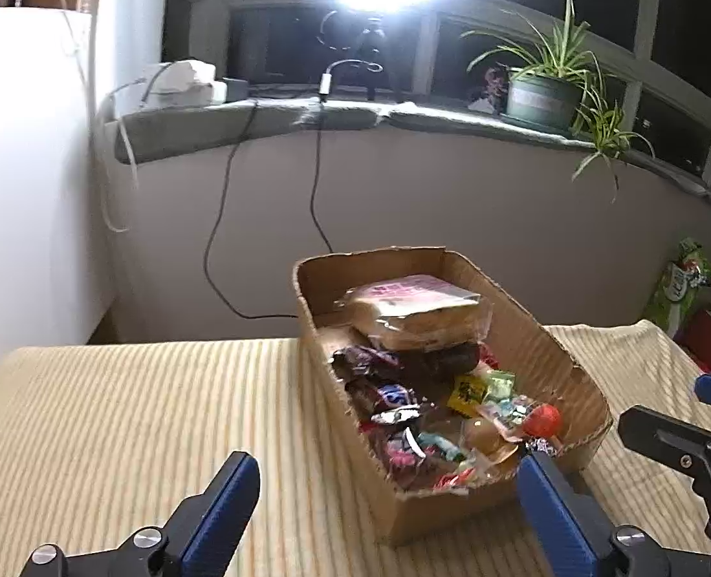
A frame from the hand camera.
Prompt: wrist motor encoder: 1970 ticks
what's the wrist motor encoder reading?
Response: it's reading 1970 ticks.

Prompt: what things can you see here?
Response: there's a cardboard box of wrapped snacks, a striped cloth, a potted plant, a bright lamp, some cables and black and blue gripper parts.

Prompt: Report the depth difference of the spot at (304, 81) with respect to the cardboard box @ (552, 360). Tell me briefly.
Response: By about 95.9 cm.

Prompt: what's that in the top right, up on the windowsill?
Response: it's a green potted plant with long thin leaves.

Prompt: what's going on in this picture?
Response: an open cardboard box full of packaged snacks and sweets sits on a striped cloth, with robot gripper fingers in front and a windowsill behind.

